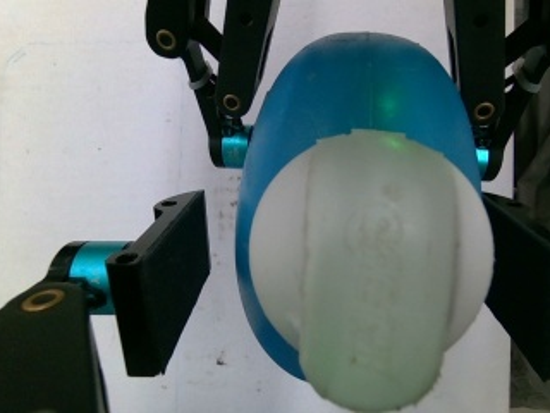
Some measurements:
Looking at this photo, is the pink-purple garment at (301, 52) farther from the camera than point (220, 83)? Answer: I can't see the pink-purple garment here.
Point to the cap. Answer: (372, 277)
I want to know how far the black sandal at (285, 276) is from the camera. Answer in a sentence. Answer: I don't see a black sandal.
